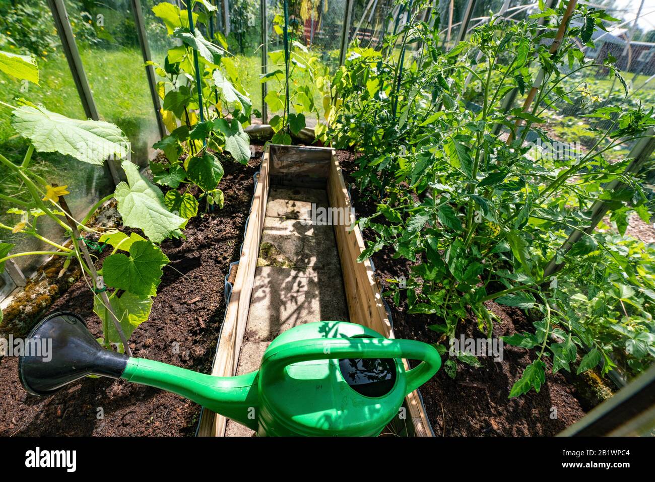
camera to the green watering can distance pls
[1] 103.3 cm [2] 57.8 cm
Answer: 2
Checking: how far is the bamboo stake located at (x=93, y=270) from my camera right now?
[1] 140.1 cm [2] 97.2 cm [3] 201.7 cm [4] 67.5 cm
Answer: 4
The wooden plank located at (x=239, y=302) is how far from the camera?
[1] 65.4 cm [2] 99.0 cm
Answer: 2
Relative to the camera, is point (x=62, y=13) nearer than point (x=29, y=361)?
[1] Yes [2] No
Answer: 2
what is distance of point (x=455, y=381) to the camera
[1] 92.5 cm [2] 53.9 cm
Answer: 1
